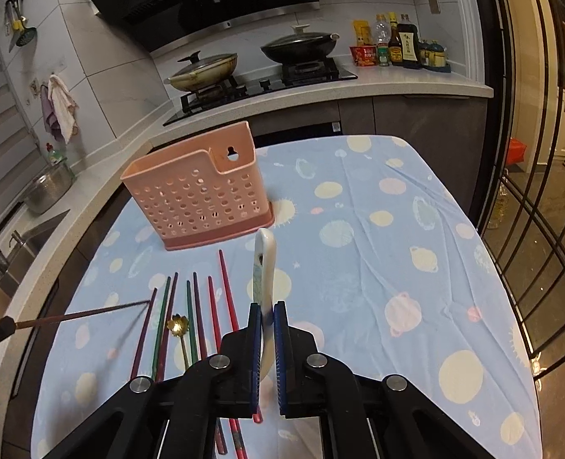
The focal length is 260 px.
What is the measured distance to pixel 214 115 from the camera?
0.78m

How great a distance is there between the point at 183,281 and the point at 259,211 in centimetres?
14.5

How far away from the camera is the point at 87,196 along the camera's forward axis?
56.9 centimetres

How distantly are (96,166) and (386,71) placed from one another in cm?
123.3

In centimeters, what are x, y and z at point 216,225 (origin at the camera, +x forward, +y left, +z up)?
(36.2, 9.5, 0.6)

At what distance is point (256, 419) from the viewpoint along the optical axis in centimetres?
18.6

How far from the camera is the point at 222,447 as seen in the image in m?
0.17

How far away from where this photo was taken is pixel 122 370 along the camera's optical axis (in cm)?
23.9

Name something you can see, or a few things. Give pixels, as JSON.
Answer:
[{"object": "white ceramic soup spoon", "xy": [264, 276]}]

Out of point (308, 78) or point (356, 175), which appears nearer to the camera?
point (356, 175)

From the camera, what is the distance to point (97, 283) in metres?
0.37

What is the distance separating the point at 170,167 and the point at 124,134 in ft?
2.64

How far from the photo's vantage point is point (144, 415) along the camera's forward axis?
0.04 metres

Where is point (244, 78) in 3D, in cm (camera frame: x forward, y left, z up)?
(117.5, 18.8, 80.1)

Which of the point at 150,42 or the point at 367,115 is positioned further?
the point at 150,42

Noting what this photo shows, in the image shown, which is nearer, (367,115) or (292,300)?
(292,300)

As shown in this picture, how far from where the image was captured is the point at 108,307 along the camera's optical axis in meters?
0.32

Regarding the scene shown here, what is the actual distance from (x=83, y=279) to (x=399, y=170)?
2.084 ft
